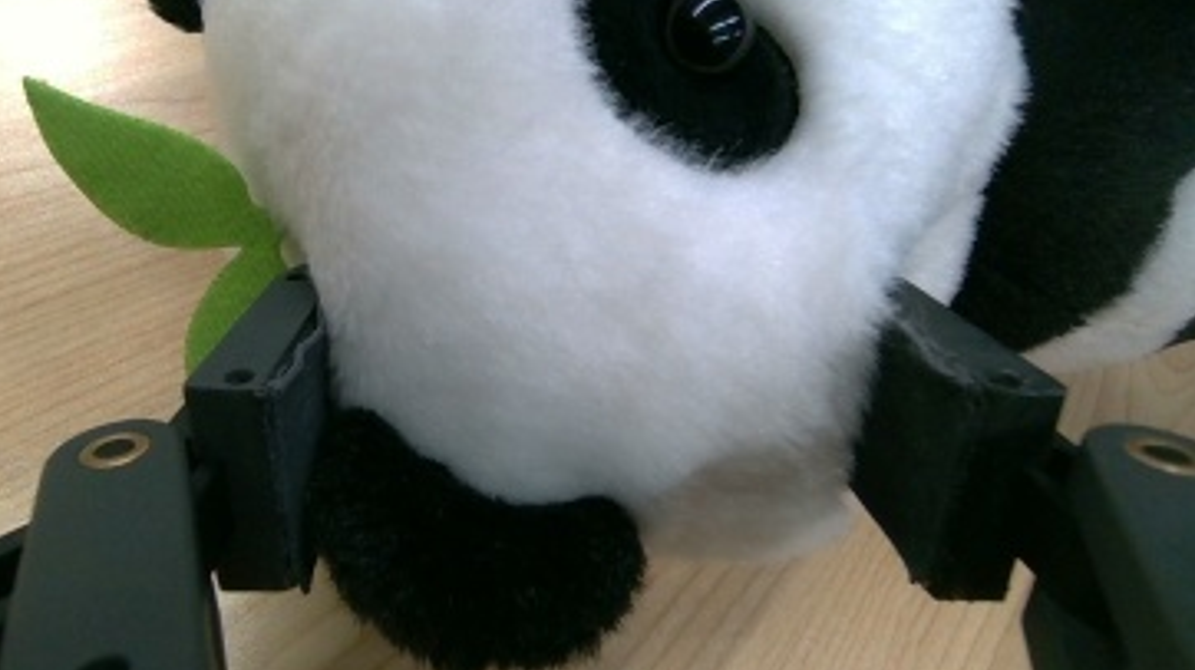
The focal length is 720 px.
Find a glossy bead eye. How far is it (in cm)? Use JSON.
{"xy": [711, 31], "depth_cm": 8.7}
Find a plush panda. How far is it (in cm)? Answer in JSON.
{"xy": [618, 123], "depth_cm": 8.4}
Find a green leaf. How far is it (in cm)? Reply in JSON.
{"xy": [150, 173], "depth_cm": 9.7}
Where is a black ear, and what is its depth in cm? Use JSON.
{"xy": [490, 585], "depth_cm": 8.6}
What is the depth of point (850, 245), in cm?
8.7
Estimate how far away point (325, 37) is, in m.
0.09
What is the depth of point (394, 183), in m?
0.09
